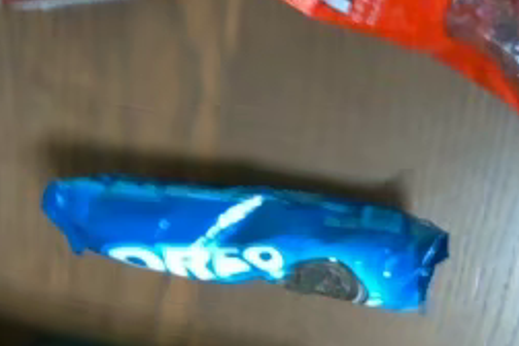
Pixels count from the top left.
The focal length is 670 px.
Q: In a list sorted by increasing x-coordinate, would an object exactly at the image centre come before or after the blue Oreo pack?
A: Before.
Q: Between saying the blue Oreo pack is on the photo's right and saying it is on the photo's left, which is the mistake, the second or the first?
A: The second.
